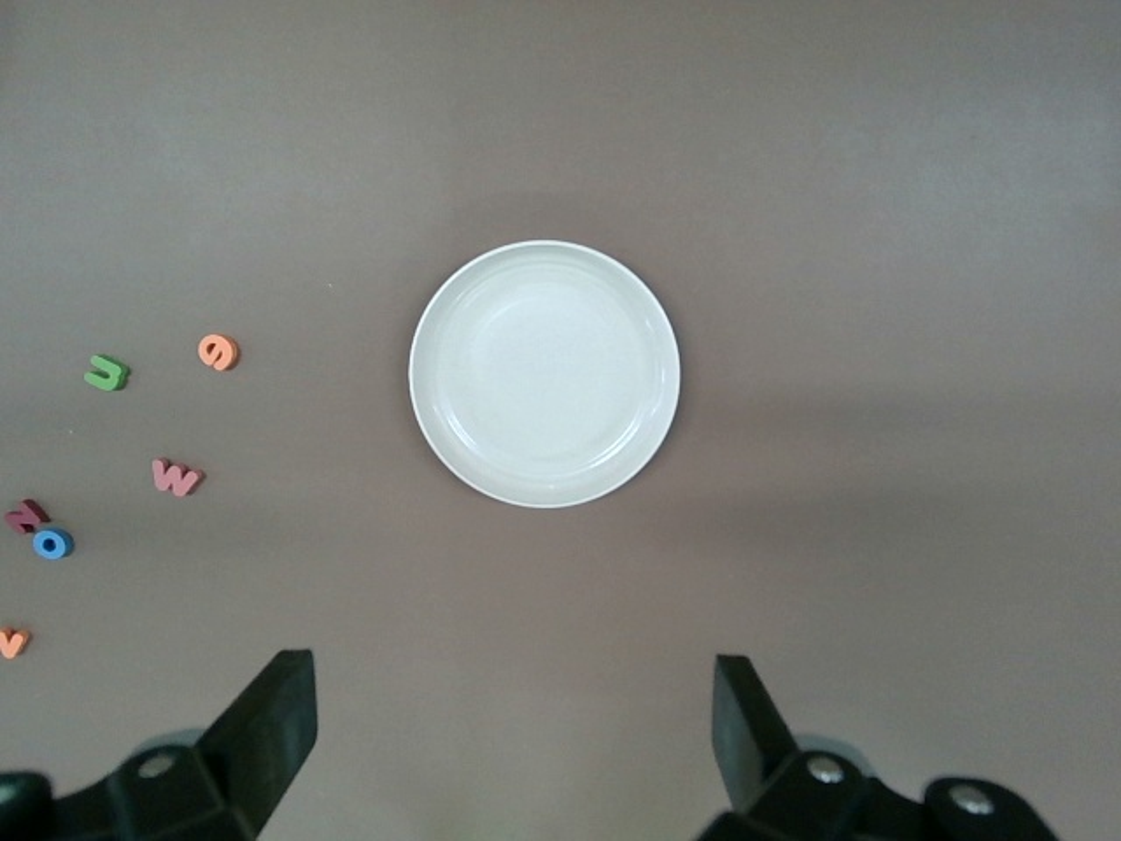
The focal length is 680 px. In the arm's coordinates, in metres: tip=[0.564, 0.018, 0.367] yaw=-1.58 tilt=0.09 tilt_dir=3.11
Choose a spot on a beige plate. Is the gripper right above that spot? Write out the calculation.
Beige plate: at (545, 375)
Going straight down, the gripper lands at: (546, 404)
Error right in the picture: about -0.001 m
Error up in the picture: about 0.022 m
Picture right, in the arm's axes = (cos(yaw), sin(yaw)) = (cos(-1.58), sin(-1.58)) = (-0.009, -1.000)
Picture up, in the arm's axes = (-sin(yaw), cos(yaw)) = (1.000, -0.009)
Move = error right * picture right + error up * picture up = -0.001 * (-0.009, -1.000) + 0.022 * (1.000, -0.009) = (0.022, 0.001) m
Target = tip + move = (0.564, 0.018) + (0.022, 0.001) = (0.586, 0.019) m
Distance to move = sqrt(0.022^2 + 0.001^2) = 0.022 m
Lined up (within 0.02 m)? 0.022 >= 0.02, so no
